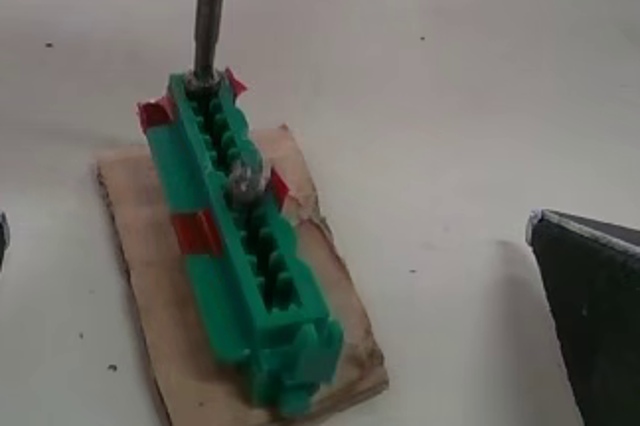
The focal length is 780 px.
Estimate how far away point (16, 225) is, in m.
0.114
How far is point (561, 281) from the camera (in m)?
0.090
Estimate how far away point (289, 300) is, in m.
0.089
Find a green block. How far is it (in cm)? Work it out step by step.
Pixel: (273, 330)
Edges: (186, 268), (286, 222)
Span in the image = √((286 - 186)² + (268 - 222)²) = 110 px
Physical span ≈ 1.3 cm
Depth = focal length × physical span / span in the image = 780 × 1.3 / 110 = 9.2 cm
